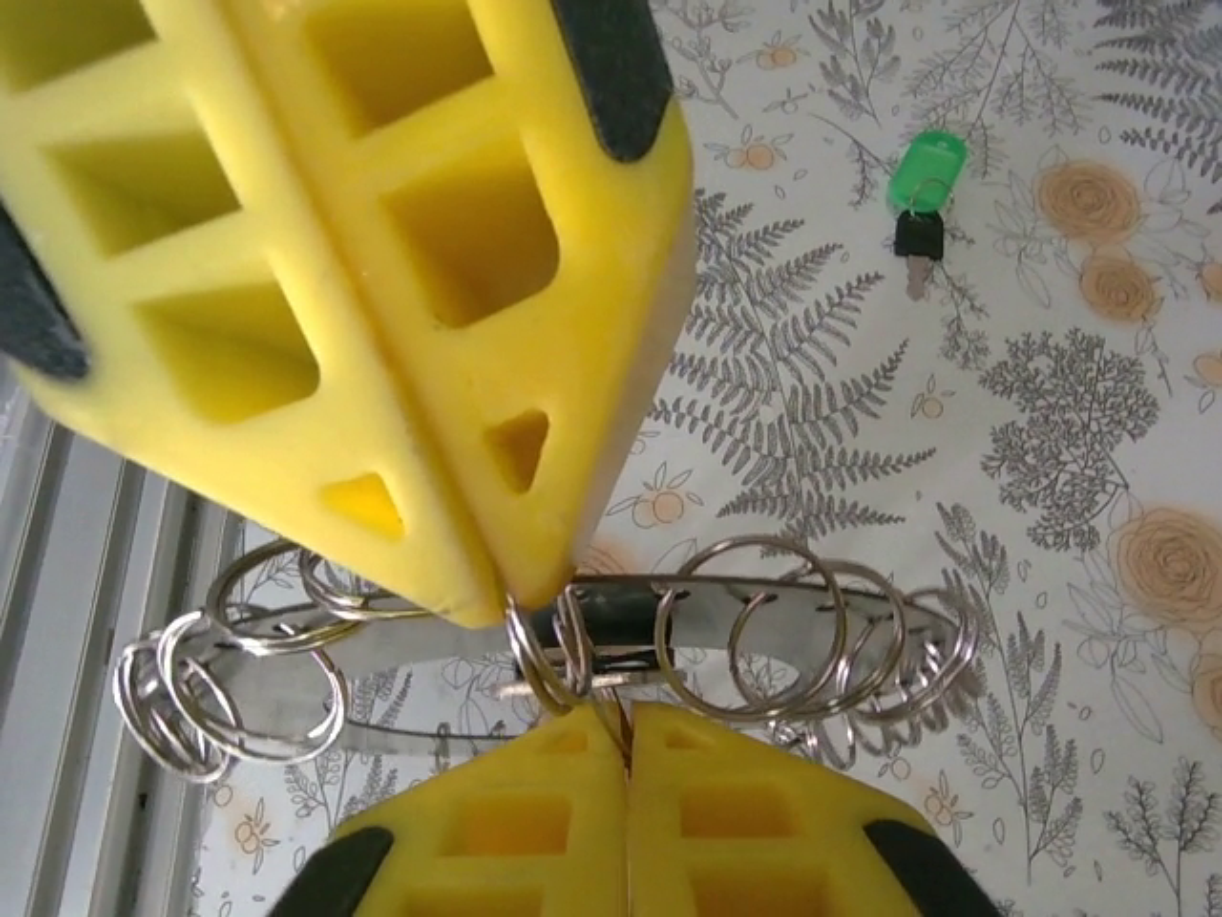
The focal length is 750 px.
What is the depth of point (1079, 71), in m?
0.316
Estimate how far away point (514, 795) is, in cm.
7.1
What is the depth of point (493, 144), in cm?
4.8
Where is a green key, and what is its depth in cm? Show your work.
Position in the image: (927, 172)
Endpoints: (902, 161), (951, 186)
Apparent span = √((951 - 902)² + (186 - 161)²) = 55 px
Physical span ≈ 2.2 cm
Distance from the camera = focal length × physical span / apparent span = 750 × 2.2 / 55 = 30.0 cm
